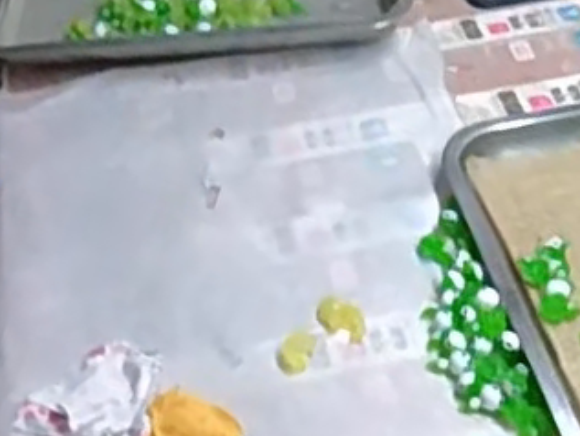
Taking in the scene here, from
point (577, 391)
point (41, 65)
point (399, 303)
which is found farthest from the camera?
point (41, 65)

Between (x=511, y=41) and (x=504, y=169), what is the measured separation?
0.546 ft

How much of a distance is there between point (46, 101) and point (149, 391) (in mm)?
305

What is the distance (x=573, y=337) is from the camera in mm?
654

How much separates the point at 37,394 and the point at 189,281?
0.394 ft

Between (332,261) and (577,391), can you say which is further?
(332,261)

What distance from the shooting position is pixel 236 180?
78.1cm

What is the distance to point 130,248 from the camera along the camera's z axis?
0.737 meters

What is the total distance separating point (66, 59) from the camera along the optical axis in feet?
2.945

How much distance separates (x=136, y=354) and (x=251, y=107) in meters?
0.244

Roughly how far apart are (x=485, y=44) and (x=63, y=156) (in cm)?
34.2

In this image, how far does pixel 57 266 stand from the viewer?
0.729 metres

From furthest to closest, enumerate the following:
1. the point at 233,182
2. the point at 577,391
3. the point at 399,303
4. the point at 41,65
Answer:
the point at 41,65 > the point at 233,182 > the point at 399,303 > the point at 577,391

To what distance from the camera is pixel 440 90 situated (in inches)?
33.08

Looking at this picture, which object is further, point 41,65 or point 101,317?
point 41,65

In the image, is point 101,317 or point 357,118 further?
point 357,118

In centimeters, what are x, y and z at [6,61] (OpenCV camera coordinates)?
(-22.8, -12.6, 90.3)

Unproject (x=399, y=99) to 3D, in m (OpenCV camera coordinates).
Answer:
(0.084, -0.090, 0.835)

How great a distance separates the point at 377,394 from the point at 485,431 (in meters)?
0.068

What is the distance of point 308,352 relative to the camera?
26.24 inches

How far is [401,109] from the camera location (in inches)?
32.66

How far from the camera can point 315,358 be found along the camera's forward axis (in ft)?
2.178

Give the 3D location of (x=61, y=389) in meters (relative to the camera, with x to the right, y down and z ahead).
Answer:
(-0.136, 0.102, 0.658)
